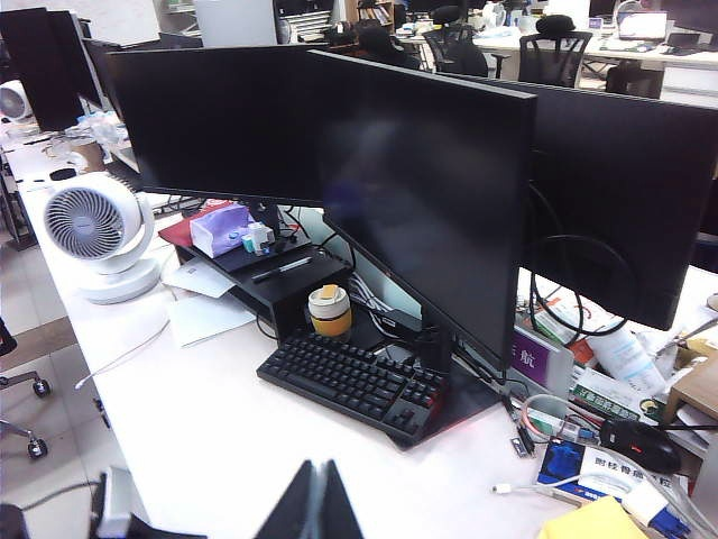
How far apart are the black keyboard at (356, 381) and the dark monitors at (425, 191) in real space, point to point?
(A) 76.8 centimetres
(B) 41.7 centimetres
B
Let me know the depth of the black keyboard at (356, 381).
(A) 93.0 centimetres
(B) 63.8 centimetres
A
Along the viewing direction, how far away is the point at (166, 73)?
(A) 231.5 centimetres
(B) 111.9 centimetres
B
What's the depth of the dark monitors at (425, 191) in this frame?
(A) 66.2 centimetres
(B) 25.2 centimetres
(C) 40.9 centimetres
A
